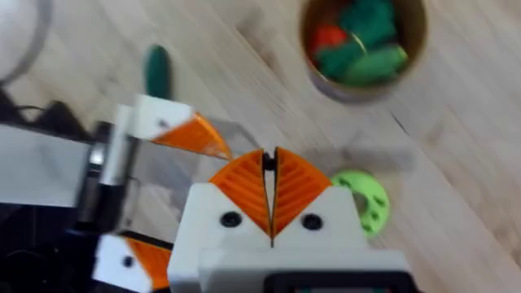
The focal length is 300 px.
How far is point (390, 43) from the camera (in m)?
0.345
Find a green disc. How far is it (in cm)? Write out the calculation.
Location: (355, 179)
Opposite edges: (348, 170), (384, 226)
Apparent size = sqrt((384 - 348)**2 + (226 - 170)**2) = 67 px
Physical size ~ 8.8 cm
Depth = focal length * physical size / apparent size = 300 * 8.8 / 67 = 39.4 cm
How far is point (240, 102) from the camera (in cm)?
44.5
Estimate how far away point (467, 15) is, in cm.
41.0
